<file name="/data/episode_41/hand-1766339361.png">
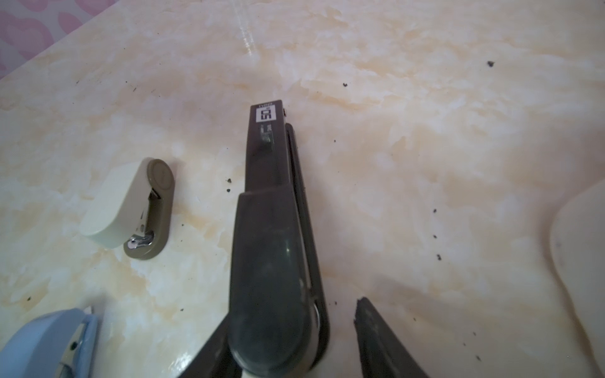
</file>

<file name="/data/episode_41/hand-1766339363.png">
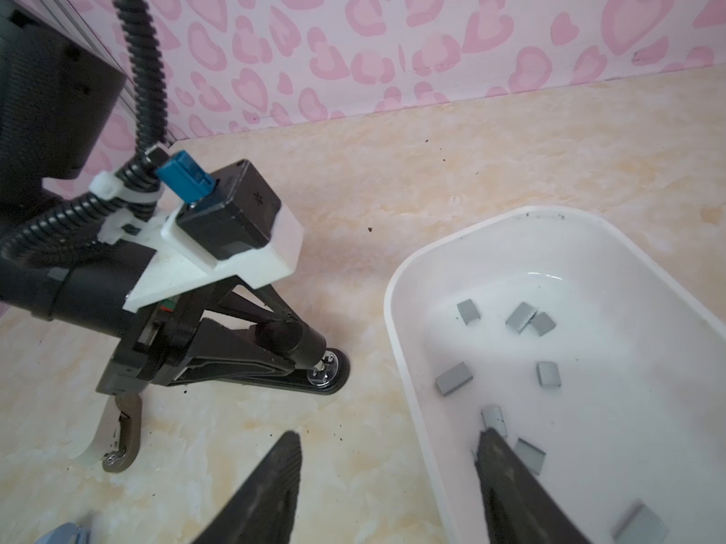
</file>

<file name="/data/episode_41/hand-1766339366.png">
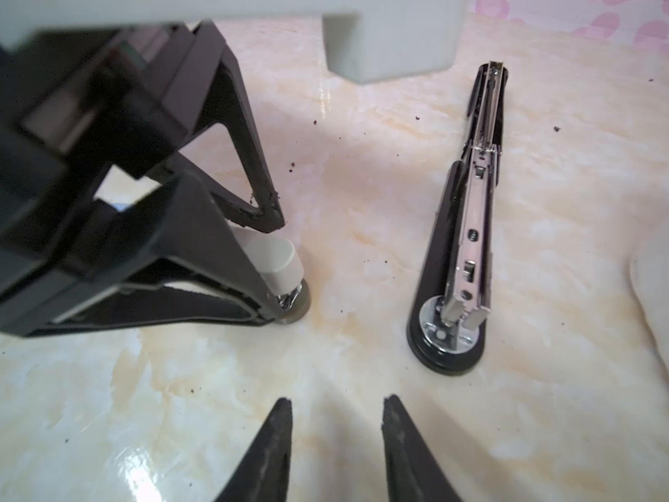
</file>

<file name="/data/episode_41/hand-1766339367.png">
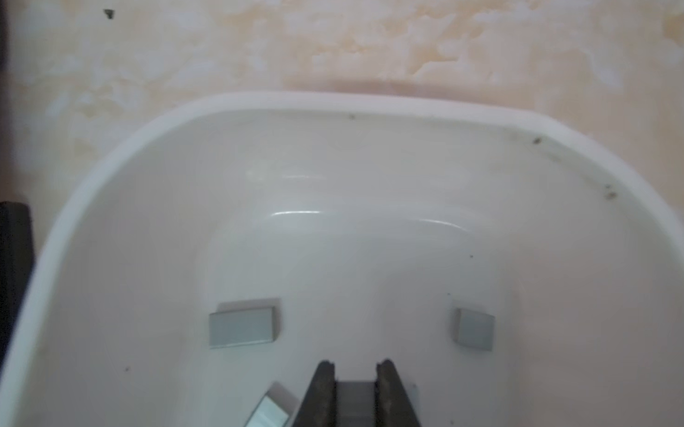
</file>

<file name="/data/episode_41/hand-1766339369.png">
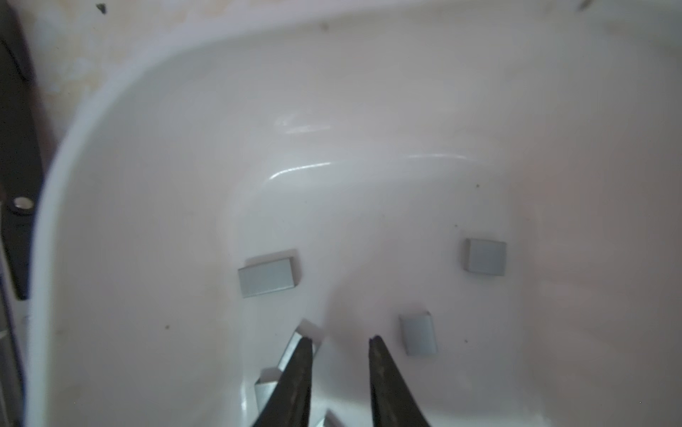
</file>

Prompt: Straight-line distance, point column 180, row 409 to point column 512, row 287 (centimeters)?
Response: 13.7

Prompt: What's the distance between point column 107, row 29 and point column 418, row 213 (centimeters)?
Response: 19.9

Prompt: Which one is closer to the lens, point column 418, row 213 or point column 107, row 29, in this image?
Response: point column 418, row 213

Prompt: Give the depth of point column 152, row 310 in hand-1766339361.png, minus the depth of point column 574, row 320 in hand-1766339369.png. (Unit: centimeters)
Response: 3.7

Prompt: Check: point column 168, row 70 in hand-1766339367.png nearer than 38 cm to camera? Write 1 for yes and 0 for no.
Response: 1

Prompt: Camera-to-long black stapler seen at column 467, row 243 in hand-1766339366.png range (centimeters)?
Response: 14.3

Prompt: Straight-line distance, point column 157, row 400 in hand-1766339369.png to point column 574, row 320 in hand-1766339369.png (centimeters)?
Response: 15.7

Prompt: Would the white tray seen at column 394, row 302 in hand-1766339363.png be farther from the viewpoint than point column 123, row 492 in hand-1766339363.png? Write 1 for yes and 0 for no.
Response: 0

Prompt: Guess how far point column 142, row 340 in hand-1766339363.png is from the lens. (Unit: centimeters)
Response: 16.2

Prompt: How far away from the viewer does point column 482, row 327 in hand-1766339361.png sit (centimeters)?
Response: 10.6

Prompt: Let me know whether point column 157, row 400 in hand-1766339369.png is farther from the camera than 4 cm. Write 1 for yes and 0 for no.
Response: 1

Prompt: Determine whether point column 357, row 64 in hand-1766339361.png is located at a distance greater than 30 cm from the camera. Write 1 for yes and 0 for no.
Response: 0

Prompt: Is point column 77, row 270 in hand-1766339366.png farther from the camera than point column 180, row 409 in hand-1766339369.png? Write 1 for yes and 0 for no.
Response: 0

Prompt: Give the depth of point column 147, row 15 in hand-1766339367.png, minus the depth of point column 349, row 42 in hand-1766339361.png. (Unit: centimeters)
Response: -5.2

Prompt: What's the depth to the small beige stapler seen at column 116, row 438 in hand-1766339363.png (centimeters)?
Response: 28.1

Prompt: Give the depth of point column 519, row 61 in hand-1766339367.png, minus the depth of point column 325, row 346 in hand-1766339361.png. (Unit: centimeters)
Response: 4.8

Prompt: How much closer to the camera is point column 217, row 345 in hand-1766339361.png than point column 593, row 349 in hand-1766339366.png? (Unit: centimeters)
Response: 7.1

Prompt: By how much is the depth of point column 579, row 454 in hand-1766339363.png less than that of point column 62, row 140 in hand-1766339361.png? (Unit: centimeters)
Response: 3.9

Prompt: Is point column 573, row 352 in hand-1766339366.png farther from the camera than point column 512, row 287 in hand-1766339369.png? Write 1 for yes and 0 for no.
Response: 1

